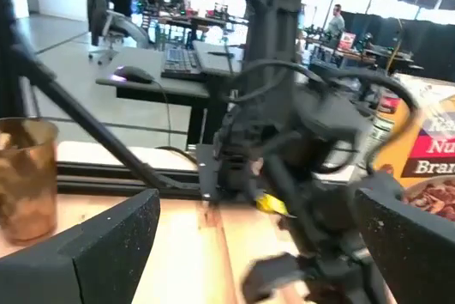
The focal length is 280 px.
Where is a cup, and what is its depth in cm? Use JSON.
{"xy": [9, 143], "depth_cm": 36.4}
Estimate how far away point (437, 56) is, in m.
4.175
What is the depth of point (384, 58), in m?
4.176
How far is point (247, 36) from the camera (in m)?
0.369
